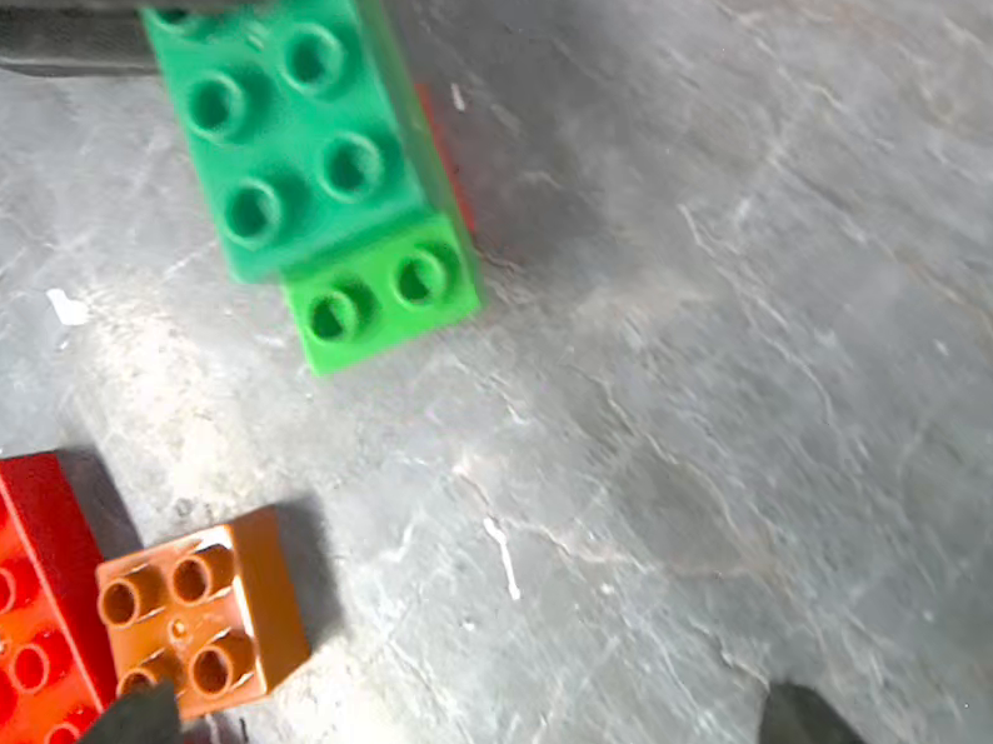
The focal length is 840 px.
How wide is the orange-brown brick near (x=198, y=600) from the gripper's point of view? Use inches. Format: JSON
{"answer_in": 1.4}
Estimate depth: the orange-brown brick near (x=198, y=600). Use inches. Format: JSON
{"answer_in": 6.4}
